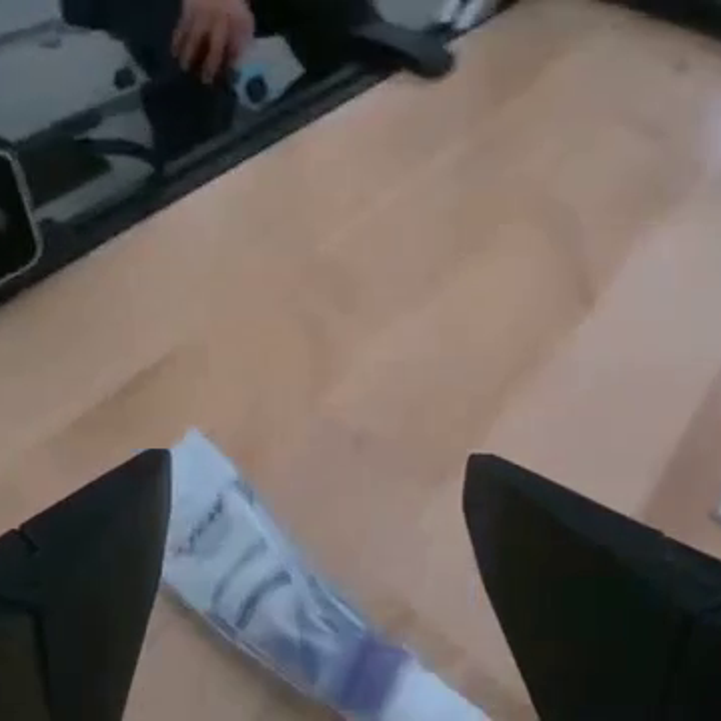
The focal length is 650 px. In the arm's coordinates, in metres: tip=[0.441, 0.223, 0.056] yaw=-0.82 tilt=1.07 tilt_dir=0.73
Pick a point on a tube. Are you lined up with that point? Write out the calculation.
Tube: at (255, 581)
Where the gripper would land, going straight down: (305, 587)
Gap right in the image ≈ -0.011 m
Gap up in the image ≈ 0.001 m
Image right, in the arm's axes = (cos(yaw), sin(yaw)) = (cos(-0.82), sin(-0.82)) = (0.682, -0.731)
Image up, in the arm's axes = (-sin(yaw), cos(yaw)) = (0.731, 0.682)
Move = gap right * image right + gap up * image up = -0.011 * (0.682, -0.731) + 0.001 * (0.731, 0.682) = (-0.007, 0.009) m
Goal = tip + move = (0.441, 0.223) + (-0.007, 0.009) = (0.434, 0.232) m
Length of the move = sqrt((-0.007)^2 + 0.009^2) = 0.011 m
Lined up (within 0.02 m)? 0.011 < 0.02, so yes
